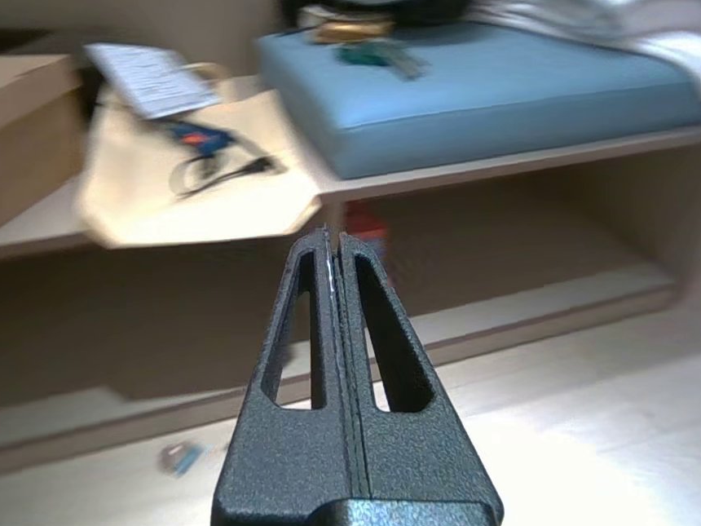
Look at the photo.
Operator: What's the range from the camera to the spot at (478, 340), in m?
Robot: About 1.039 metres from the camera.
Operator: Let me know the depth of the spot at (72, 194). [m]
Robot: Around 0.665 metres.
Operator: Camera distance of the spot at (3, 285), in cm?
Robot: Approximately 100.3 centimetres.
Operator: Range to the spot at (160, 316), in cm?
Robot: 97.6 centimetres.
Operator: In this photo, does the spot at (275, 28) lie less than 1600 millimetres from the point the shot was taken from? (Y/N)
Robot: Y
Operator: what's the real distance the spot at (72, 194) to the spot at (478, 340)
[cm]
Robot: roughly 74.9 centimetres
